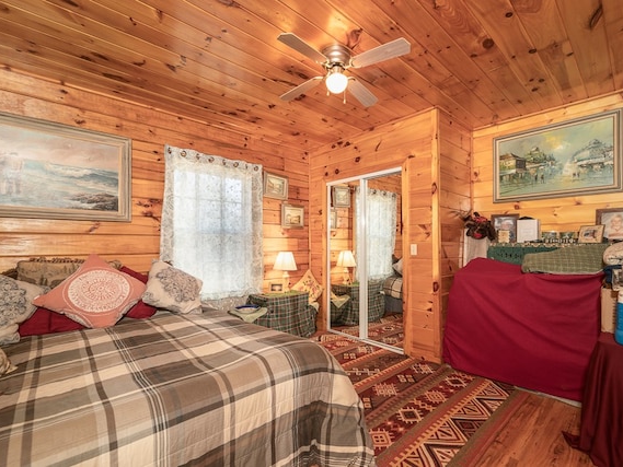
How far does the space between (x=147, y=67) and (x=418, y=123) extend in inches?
93.4

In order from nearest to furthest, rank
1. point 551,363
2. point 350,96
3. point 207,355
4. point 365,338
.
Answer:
point 207,355
point 551,363
point 350,96
point 365,338

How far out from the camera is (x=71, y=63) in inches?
90.0

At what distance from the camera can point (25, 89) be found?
2425 millimetres

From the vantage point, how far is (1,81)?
234cm

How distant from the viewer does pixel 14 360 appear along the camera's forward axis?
4.61 ft

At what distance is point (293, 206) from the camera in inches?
157

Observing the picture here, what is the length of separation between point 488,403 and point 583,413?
60 centimetres

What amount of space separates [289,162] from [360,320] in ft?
7.25

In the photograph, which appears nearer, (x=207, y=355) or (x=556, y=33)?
(x=207, y=355)

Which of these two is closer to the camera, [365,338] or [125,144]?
[125,144]

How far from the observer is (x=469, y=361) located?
2.57m

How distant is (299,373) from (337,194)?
2820 mm

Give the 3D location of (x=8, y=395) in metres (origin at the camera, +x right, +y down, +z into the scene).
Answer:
(-1.00, 0.54, 1.05)

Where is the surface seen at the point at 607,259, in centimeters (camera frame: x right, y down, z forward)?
(179, 16, 173)

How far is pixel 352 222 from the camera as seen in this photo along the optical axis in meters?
3.70

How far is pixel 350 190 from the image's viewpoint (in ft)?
12.2

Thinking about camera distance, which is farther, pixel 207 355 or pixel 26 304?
pixel 26 304

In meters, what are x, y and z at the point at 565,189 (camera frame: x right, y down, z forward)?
(2.34, -0.40, 2.65)

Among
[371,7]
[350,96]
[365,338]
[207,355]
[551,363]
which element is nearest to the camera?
[207,355]

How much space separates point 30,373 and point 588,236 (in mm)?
3652

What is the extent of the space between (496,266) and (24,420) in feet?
9.96

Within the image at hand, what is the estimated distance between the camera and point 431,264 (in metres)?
2.85
